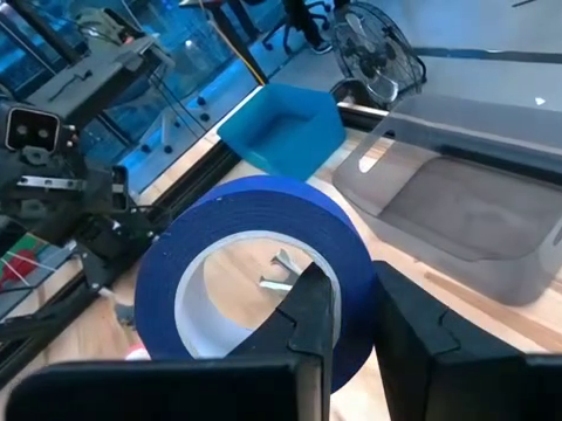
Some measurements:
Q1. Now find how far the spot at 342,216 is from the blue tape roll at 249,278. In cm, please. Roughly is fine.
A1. 37 cm

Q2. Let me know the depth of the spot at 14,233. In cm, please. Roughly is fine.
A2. 93 cm

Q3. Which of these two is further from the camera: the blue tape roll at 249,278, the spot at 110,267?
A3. the spot at 110,267

